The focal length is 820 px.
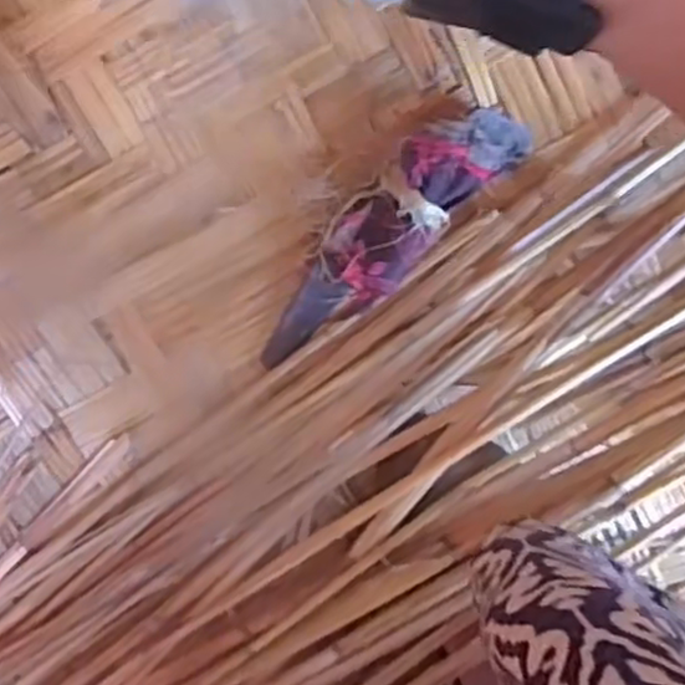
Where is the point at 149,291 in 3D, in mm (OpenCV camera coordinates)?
(-88, -24, 362)

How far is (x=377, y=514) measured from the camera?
398mm

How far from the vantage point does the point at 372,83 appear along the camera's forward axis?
35.4 cm

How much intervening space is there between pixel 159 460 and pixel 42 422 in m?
0.06

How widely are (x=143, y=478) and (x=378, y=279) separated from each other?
149mm

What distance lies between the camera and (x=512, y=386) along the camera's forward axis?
0.39 meters

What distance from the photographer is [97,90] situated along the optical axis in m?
0.33

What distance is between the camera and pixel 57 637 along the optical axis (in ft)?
1.35

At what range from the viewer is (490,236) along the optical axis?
37.5 centimetres

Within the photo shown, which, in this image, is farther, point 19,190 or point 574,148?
point 574,148

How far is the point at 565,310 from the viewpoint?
378 mm

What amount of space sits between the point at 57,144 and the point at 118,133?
2.7 centimetres

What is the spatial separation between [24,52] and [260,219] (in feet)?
0.40

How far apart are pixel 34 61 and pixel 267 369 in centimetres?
17.3

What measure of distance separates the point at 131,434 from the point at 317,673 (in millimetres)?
138

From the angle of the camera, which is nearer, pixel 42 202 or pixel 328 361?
pixel 42 202

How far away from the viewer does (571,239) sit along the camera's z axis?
15.01 inches

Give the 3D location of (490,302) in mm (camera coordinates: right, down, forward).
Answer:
(63, -20, 381)

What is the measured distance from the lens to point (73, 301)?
355 mm

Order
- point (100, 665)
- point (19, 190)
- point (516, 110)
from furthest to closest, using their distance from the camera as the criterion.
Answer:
point (100, 665) → point (516, 110) → point (19, 190)

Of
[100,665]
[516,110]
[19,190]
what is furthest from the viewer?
[100,665]

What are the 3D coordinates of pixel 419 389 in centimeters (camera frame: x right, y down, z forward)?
(3.3, 2.0, 39.3)

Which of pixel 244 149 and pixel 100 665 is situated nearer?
pixel 244 149
